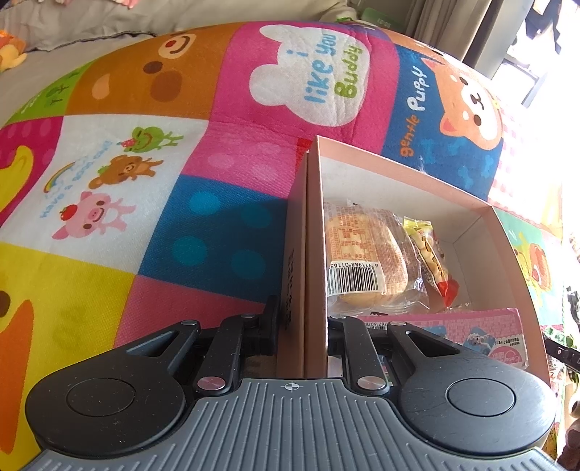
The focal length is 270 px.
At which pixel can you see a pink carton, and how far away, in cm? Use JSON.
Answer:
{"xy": [457, 330], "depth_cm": 12.1}

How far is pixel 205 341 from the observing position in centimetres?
8.6

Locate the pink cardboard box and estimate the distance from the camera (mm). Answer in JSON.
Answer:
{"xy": [314, 225], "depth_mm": 129}

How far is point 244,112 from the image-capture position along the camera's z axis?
267mm

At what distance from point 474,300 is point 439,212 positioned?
9.1 cm

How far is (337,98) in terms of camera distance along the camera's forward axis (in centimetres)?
26.9

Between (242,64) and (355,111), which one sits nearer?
(242,64)

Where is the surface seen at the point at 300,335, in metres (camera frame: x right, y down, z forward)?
(0.004, 0.038, 0.104)

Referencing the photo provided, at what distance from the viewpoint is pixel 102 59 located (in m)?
0.232

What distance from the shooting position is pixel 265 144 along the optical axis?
0.872 ft

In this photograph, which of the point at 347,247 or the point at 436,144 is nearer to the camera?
the point at 347,247

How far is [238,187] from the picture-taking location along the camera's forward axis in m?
0.220

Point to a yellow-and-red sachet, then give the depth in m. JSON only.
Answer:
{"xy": [430, 254], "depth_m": 0.198}

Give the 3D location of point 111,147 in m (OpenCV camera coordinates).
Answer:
(-0.195, -0.101, 0.238)

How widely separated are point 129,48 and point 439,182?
0.392m

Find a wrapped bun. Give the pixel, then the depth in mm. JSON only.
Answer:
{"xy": [359, 254], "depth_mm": 169}

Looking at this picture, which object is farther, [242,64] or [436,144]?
[436,144]

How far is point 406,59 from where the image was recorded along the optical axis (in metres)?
0.268

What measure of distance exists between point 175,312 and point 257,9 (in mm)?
885

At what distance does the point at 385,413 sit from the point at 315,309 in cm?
5.6

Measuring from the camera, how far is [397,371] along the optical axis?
0.076m
